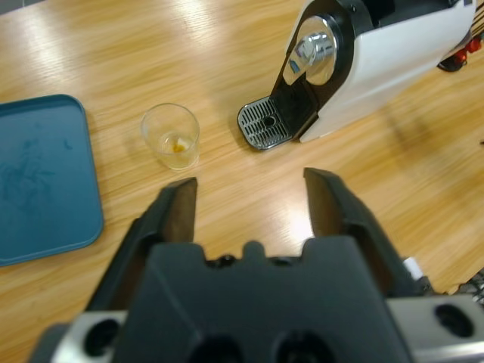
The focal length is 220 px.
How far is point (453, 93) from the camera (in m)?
0.489
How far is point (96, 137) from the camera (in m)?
0.350
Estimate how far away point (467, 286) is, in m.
0.407
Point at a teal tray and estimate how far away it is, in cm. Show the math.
Pixel: (41, 182)
Edge pixels: (51, 96), (51, 255)
Size in the image = 255 - 96 = 159 px
True size ~ 23.9 cm
Depth = focal length * true size / size in the image = 220 * 23.9 / 159 = 33.1 cm
